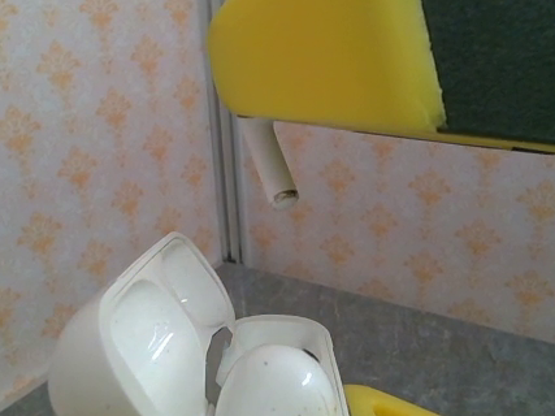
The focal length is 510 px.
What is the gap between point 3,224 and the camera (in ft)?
1.846

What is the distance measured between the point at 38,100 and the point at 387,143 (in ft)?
1.489

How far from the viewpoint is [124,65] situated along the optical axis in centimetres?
67.9

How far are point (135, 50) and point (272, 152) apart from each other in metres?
0.656

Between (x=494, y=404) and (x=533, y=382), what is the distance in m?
0.065

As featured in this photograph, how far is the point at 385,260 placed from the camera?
78.4 centimetres

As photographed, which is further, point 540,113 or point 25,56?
point 25,56

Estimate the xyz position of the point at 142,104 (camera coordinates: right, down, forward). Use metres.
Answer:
(-0.189, -0.144, 0.715)

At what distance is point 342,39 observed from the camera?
0.067 metres

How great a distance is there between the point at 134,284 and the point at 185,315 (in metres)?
0.011

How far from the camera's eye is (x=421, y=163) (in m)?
0.708

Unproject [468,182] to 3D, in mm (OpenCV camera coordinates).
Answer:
(253, -33, 683)

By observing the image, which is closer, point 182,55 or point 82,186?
point 82,186

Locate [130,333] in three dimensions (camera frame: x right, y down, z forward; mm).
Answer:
(-18, 15, 60)

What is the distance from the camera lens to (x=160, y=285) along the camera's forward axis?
0.078 m

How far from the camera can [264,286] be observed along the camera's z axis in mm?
788

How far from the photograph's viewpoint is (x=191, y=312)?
3.27 inches

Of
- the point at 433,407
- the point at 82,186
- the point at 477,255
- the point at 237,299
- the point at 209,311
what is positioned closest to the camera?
the point at 209,311

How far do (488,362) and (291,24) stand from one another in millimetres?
615

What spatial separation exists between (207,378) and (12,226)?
1.908 ft

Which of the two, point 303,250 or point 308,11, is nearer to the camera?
point 308,11

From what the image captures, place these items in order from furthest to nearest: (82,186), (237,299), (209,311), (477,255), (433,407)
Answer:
(237,299) > (477,255) > (82,186) > (433,407) > (209,311)

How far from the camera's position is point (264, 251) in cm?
90.6
